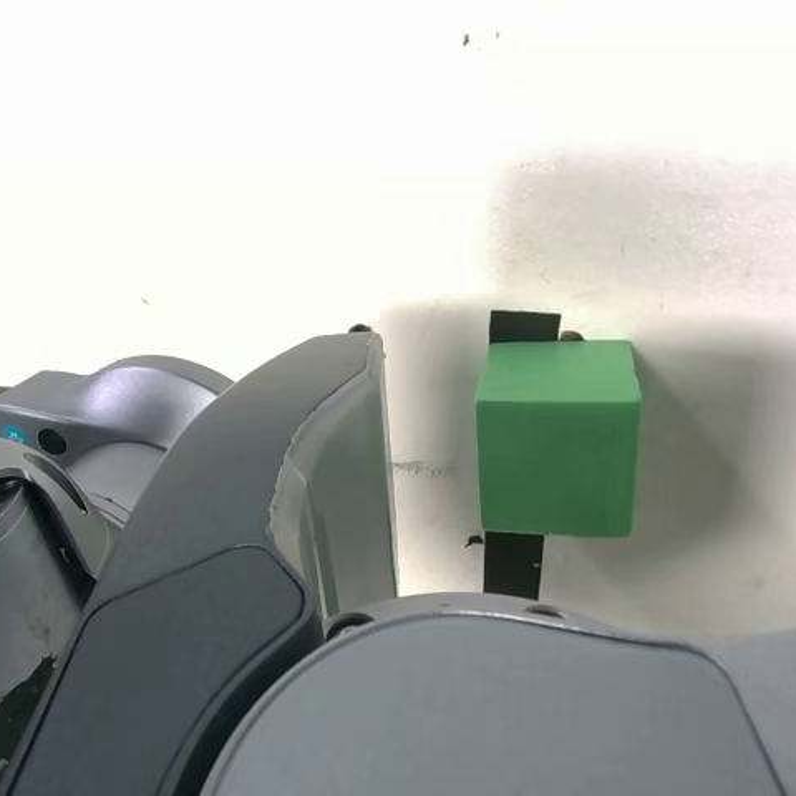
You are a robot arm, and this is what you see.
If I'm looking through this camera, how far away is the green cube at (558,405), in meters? About 0.157 m
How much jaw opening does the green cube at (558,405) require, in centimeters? About 3.8 cm
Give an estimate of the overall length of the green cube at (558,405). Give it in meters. About 0.054 m
